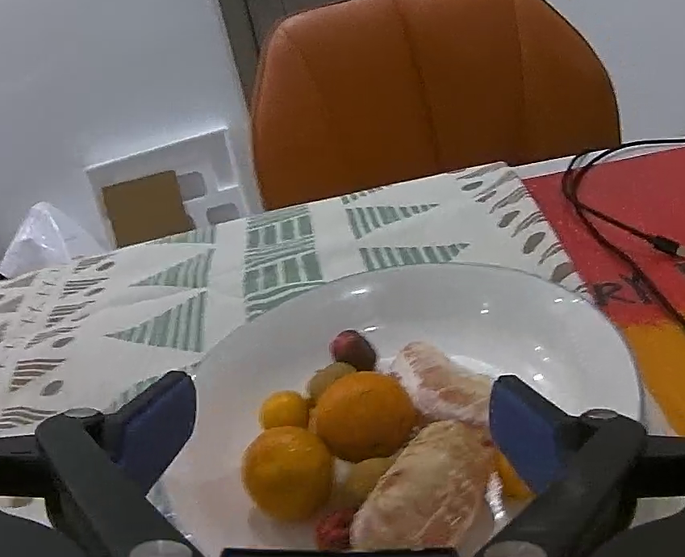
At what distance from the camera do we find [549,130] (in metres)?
0.739

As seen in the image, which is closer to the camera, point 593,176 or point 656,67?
point 593,176

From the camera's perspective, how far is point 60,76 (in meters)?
1.585

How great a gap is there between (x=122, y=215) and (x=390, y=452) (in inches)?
65.61

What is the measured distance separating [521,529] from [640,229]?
381 mm

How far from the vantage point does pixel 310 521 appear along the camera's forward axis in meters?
0.234

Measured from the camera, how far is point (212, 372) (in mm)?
296

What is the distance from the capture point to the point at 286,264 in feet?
1.453

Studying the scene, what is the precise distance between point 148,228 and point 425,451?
1668mm

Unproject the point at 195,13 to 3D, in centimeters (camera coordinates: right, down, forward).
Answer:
(-41.2, -73.5, 153.4)

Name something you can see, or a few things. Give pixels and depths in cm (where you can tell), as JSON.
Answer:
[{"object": "black cable", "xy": [680, 318]}, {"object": "dark red plum", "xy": [352, 349], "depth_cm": 30.4}, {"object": "white plate", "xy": [546, 318], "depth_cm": 27.9}]

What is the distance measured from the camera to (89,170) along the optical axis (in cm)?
169.6

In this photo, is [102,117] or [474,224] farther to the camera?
[102,117]

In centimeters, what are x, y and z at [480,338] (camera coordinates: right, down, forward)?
(6.9, 3.1, 29.8)

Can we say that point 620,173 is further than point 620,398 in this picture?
Yes

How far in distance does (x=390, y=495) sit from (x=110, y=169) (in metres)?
1.691

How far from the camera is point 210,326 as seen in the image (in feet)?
1.295

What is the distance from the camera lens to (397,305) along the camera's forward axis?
0.323m
